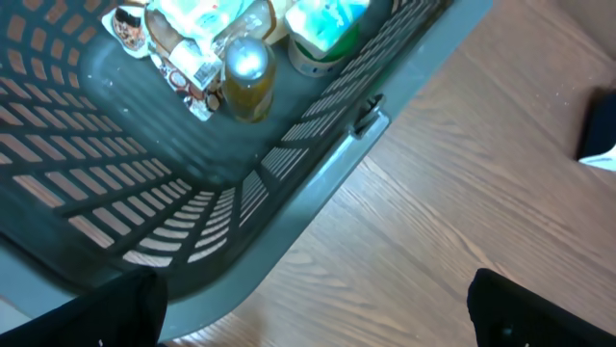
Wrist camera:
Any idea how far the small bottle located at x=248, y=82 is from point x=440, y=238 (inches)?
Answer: 14.6 in
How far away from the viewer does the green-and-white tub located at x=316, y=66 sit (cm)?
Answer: 34.5 cm
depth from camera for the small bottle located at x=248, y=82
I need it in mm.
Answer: 232 mm
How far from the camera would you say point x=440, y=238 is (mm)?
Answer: 462 mm
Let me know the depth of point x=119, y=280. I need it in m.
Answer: 0.080 m
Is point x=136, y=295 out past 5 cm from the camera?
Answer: Yes
